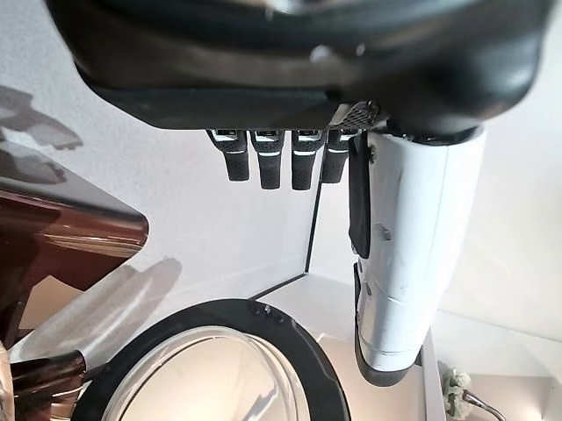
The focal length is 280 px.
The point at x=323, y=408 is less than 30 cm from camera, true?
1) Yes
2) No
2
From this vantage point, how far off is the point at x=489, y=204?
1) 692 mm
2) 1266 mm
2
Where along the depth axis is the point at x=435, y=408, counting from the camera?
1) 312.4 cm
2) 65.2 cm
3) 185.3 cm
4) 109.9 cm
2
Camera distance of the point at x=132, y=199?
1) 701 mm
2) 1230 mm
1
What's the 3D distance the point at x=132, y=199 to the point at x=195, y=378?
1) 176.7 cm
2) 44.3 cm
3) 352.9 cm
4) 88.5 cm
2
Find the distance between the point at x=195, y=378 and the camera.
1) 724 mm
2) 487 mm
2
